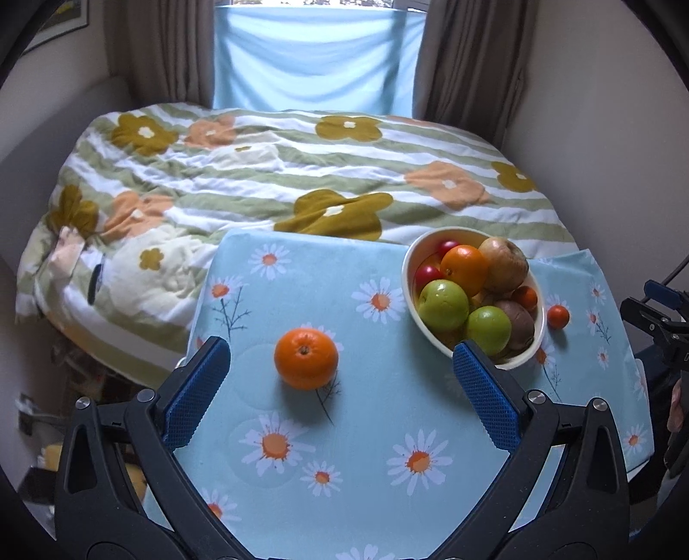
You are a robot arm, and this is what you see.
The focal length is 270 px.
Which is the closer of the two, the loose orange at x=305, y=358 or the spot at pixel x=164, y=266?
The loose orange at x=305, y=358.

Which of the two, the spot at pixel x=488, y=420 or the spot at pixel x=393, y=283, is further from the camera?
The spot at pixel x=393, y=283.

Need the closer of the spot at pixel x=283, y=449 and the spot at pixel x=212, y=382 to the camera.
The spot at pixel x=212, y=382.

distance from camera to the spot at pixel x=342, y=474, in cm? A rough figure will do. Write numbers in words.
Eighteen centimetres.

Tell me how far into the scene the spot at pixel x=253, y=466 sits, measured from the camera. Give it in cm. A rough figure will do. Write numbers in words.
Eighteen centimetres.

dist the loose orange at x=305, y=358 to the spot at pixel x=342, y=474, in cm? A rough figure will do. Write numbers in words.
Twelve centimetres.

